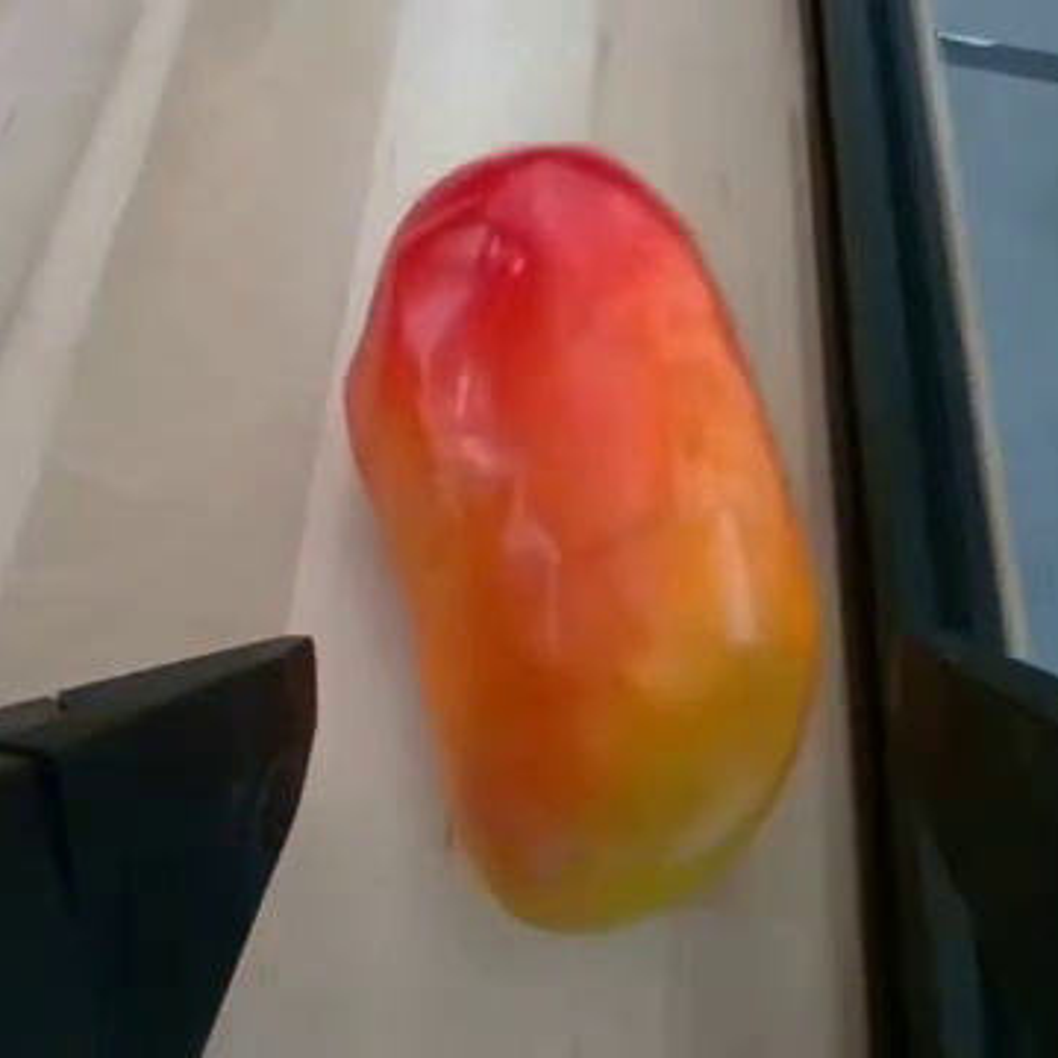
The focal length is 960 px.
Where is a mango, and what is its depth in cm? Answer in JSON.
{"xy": [586, 530], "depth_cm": 10.9}
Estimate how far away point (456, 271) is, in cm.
12.7
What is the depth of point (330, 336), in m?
0.179
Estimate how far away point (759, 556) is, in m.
0.108
